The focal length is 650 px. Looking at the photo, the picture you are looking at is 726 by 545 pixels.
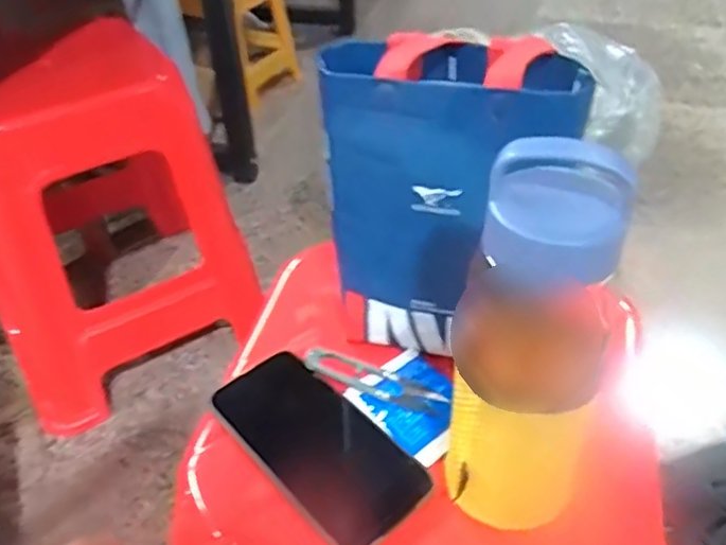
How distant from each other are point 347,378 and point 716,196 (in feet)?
3.997

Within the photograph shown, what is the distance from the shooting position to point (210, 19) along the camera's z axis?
1282mm

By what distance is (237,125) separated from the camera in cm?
145.5

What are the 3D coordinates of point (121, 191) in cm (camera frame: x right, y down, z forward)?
(-45.0, -15.1, 121.8)

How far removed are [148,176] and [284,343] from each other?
2.696ft

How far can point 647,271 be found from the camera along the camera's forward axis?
1202mm

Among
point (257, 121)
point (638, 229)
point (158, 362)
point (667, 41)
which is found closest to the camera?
point (158, 362)

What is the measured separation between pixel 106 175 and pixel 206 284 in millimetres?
318

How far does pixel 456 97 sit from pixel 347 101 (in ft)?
0.213

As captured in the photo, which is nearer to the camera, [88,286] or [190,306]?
[190,306]

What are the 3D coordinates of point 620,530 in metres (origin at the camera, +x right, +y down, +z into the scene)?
(0.147, 0.147, 0.373)

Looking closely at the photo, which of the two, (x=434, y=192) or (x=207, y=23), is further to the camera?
(x=207, y=23)

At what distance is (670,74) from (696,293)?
799mm

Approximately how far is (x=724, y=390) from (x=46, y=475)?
3.417ft

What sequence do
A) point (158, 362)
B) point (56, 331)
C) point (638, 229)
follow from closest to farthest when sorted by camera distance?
1. point (56, 331)
2. point (158, 362)
3. point (638, 229)

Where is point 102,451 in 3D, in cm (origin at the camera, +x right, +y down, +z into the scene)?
(-39.3, 26.9, 98.5)

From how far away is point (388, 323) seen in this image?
1.569 ft

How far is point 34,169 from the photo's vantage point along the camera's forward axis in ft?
2.651

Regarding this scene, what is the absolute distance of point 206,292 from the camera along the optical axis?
1.037m

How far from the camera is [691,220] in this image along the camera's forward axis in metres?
1.325

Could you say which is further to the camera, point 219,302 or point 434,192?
point 219,302

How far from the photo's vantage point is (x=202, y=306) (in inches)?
41.07

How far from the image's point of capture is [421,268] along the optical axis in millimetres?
433
